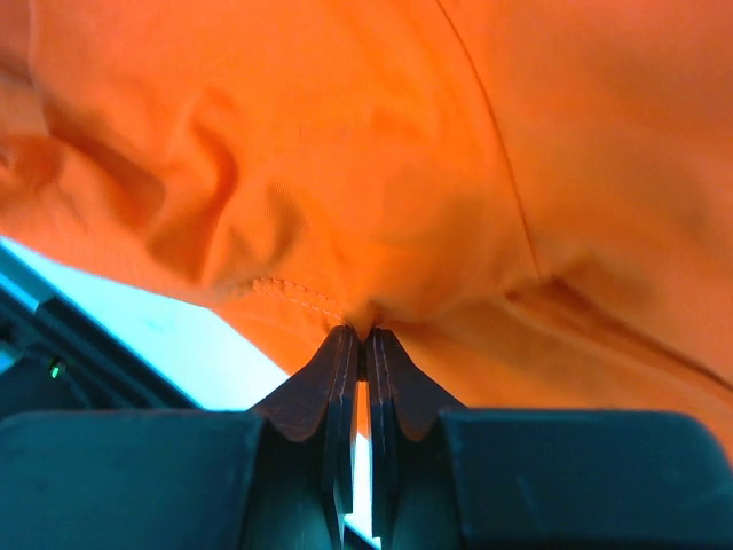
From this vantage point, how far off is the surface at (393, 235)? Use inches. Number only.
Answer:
4.9
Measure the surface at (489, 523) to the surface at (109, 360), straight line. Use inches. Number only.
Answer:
12.2
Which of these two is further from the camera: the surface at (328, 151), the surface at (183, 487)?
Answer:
surface at (328, 151)
